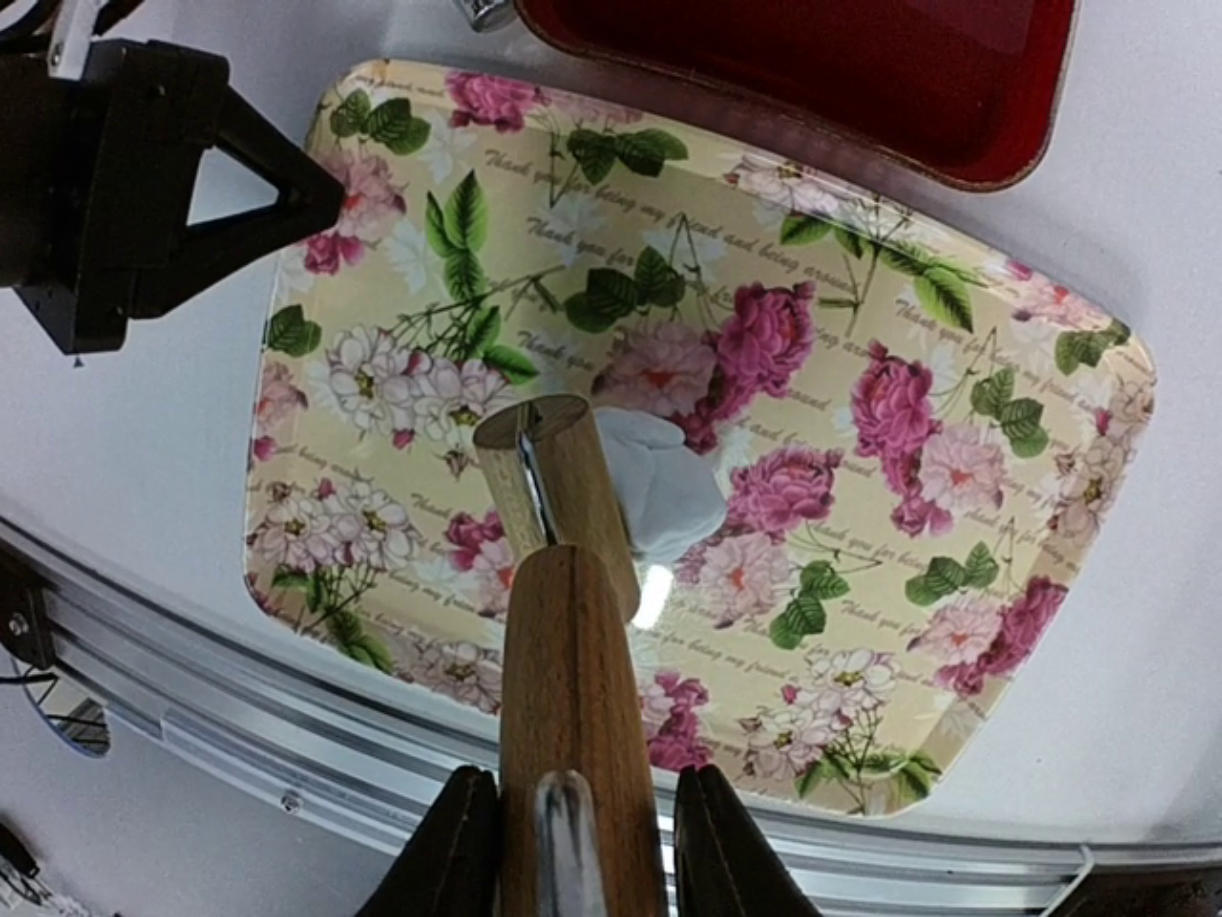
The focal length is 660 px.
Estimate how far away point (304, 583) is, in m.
0.25
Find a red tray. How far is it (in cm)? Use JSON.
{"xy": [948, 85], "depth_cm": 16.3}
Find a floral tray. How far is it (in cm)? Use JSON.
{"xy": [913, 415], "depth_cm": 19.4}
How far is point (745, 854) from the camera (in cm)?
6.3
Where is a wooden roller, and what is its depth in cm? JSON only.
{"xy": [558, 421], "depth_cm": 15.2}
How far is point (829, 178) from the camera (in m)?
0.17
